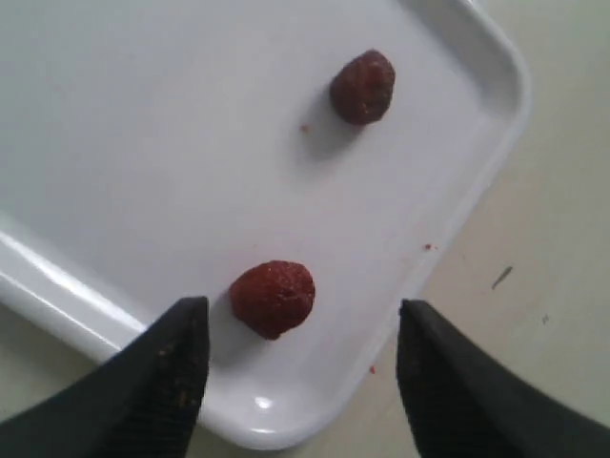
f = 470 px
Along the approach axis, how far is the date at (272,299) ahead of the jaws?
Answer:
Around 3.2 cm
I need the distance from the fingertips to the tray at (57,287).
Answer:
Around 8.5 cm
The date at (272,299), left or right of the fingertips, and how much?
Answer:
Left by 1.2 cm
